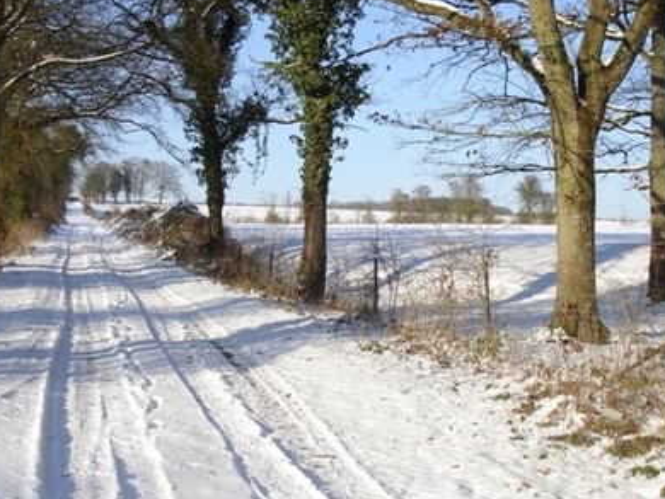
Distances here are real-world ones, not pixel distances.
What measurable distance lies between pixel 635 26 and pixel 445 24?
7.83 ft

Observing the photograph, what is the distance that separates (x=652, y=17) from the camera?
31.4ft

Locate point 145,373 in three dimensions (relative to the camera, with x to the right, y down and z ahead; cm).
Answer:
(-224, 150, 936)

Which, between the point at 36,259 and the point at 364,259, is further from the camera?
the point at 36,259

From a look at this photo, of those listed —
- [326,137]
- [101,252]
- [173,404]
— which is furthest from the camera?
[101,252]

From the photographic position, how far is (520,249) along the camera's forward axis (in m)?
24.9

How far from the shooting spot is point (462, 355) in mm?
10494

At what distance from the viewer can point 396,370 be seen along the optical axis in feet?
32.6

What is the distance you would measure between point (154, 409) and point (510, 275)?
47.9ft

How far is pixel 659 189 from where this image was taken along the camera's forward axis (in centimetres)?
1598

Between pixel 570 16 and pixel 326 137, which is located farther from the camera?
pixel 326 137

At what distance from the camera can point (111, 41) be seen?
18.4 metres

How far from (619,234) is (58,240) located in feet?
98.8

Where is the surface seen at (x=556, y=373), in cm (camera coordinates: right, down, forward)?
(241, 134, 825)

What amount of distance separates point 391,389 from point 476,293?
3.58m

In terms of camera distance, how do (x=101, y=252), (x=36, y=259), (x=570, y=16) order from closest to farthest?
1. (x=570, y=16)
2. (x=36, y=259)
3. (x=101, y=252)

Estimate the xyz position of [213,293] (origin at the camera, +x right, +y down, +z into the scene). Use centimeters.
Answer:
(-271, 102, 1784)

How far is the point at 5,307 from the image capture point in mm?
14655

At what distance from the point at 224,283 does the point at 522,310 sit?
7.53 meters

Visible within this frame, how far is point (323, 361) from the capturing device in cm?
1051

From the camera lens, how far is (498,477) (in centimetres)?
622

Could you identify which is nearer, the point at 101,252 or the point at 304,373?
the point at 304,373

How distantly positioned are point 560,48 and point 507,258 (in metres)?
13.7
